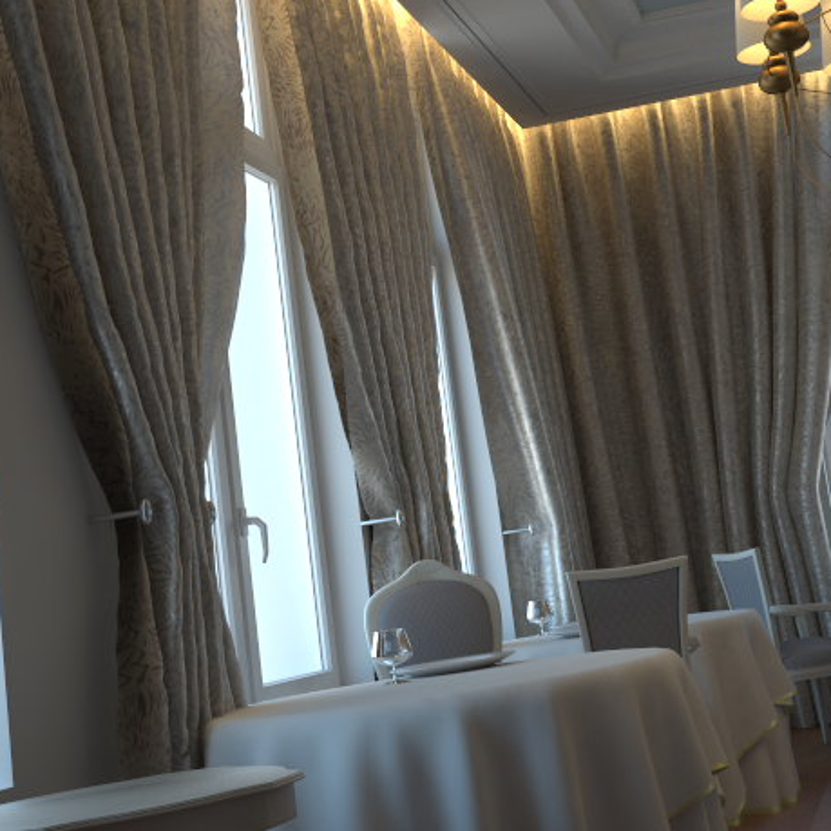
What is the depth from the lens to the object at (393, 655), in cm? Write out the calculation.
Edges: (395, 628), (395, 683)
True span across the line of sight ≈ 17.3 cm
Apparent span = 683 - 628 = 55 px
Focal length ≈ 1610 px
Depth = focal length * true span / apparent span = 1610 * 17.3 / 55 = 506.4 cm
